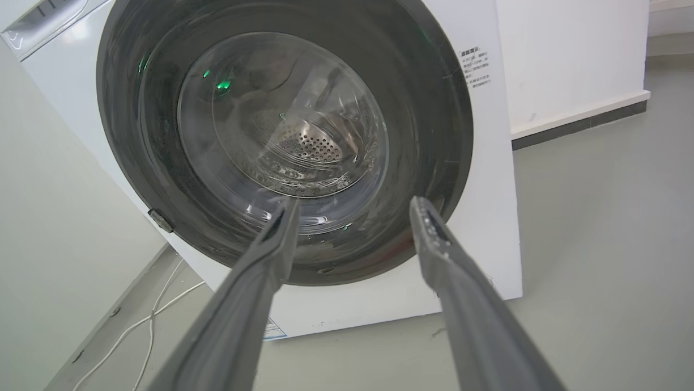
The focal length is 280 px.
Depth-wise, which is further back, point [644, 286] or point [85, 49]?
My answer is point [644, 286].
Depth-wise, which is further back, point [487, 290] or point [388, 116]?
My answer is point [388, 116].
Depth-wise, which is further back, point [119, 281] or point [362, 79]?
My answer is point [119, 281].
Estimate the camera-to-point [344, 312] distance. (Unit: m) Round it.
Depth: 0.63 m.
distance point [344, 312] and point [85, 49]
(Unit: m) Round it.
Around 0.64 m.
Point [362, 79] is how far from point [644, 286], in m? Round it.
Just about 0.67 m.
